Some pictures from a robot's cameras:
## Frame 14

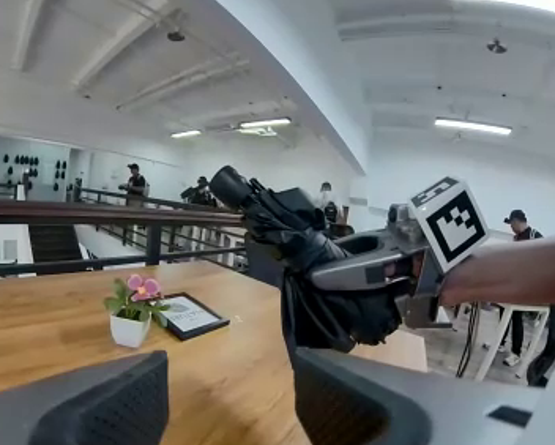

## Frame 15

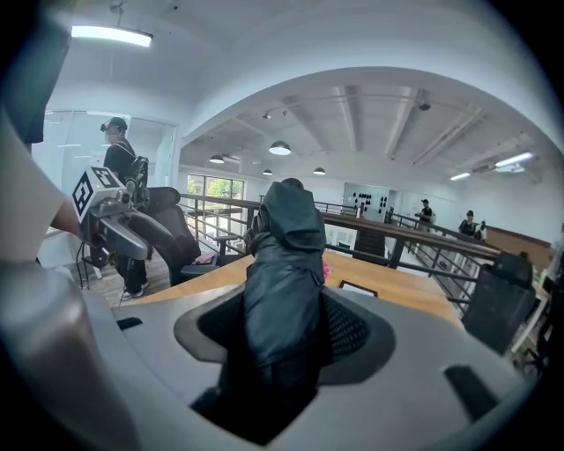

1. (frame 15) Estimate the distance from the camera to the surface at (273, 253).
0.09 m
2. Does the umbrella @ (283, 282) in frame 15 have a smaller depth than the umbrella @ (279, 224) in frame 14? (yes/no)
yes
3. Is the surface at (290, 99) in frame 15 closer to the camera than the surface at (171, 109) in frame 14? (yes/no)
yes
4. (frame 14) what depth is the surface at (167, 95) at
4.51 m
